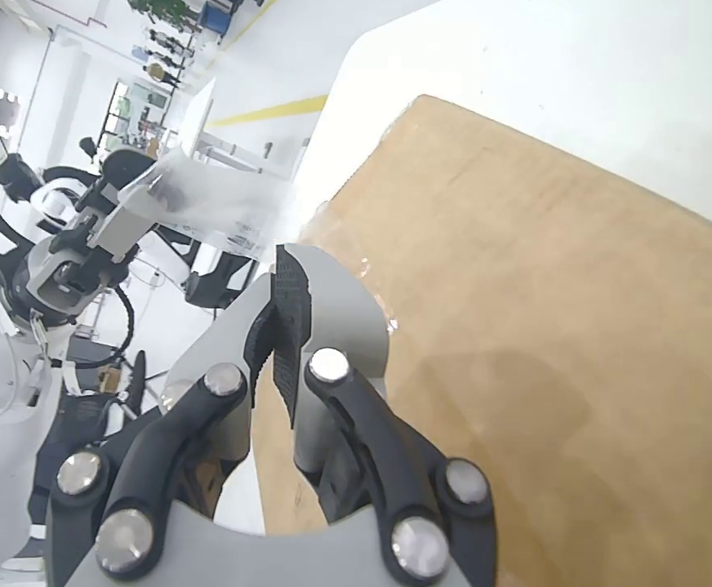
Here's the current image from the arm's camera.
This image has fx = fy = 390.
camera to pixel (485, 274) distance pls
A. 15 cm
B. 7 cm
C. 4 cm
A
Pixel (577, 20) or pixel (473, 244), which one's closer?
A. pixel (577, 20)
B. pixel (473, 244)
B
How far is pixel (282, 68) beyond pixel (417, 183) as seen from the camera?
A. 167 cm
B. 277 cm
B
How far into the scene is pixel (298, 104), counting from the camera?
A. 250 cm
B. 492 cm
A
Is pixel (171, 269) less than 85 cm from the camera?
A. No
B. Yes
A
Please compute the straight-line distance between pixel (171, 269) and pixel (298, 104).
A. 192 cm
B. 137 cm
B
